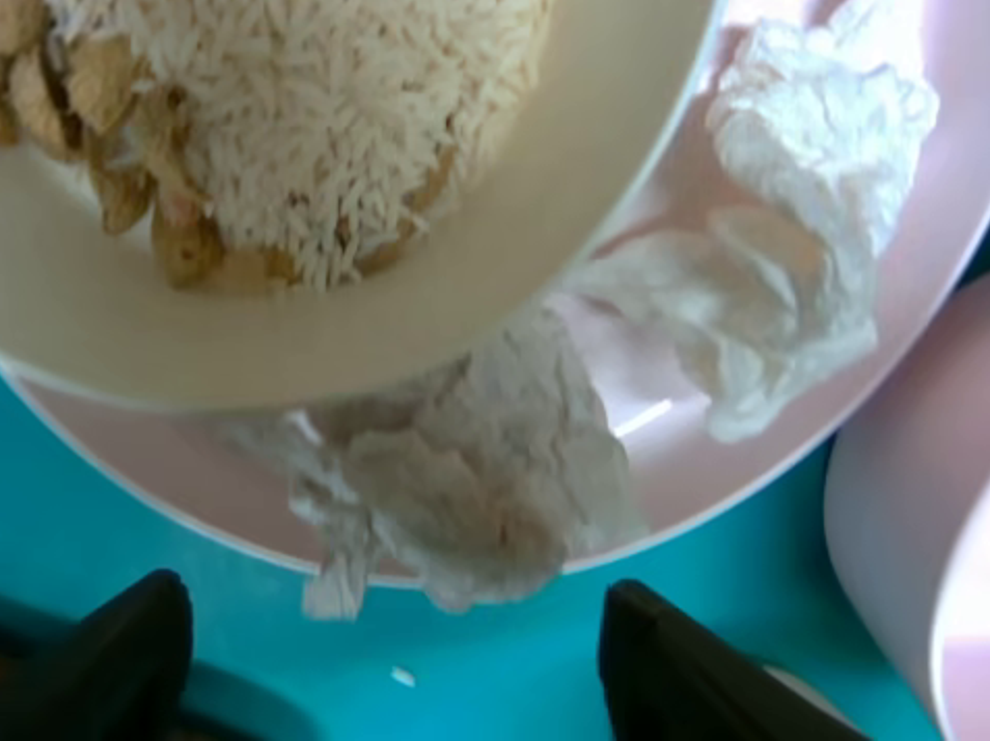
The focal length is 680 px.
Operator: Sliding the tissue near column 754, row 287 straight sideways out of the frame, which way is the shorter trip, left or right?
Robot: right
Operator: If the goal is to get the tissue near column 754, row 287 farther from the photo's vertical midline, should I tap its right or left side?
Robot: left
